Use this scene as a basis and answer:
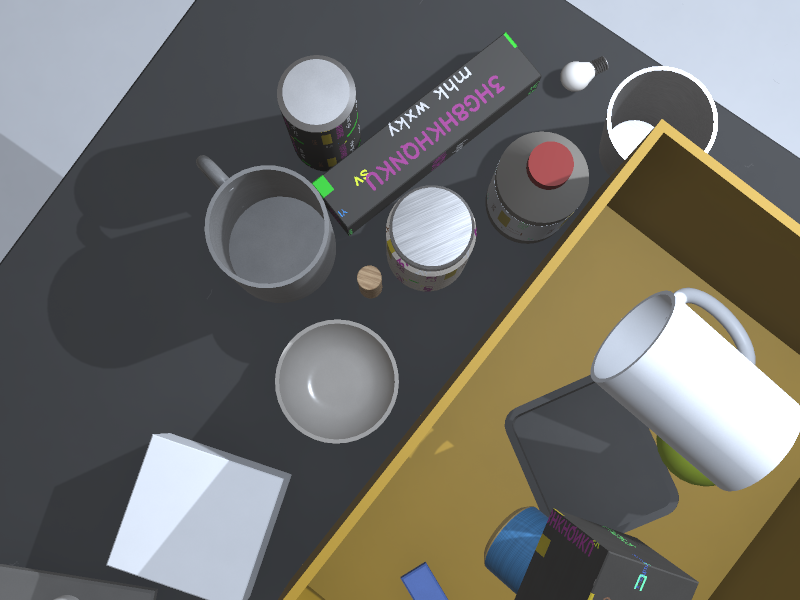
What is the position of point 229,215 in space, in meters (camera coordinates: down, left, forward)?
(-0.063, 0.127, 0.874)

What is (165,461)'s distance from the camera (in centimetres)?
82.8

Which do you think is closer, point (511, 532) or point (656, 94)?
point (511, 532)

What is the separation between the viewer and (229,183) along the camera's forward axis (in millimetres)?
811

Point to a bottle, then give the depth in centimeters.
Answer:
(536,187), 79.1 centimeters

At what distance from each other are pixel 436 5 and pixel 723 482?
0.439 meters

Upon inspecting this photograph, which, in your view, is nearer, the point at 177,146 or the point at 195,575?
the point at 195,575

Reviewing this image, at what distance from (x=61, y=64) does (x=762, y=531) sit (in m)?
1.169

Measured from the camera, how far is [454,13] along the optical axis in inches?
36.64

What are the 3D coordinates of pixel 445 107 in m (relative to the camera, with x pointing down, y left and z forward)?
(-0.144, -0.034, 0.883)

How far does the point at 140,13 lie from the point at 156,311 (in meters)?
0.861

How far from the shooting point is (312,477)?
89.3cm

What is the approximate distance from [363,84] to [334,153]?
3.68 inches

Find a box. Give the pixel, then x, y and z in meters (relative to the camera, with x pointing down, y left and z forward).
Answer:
(198, 519), at (0.153, 0.141, 0.824)

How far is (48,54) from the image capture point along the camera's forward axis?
5.368ft

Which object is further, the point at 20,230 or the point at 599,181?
the point at 20,230

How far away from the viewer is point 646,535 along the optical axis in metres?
0.888

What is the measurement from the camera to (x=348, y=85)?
0.787 m

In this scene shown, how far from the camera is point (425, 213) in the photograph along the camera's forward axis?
31.16 inches
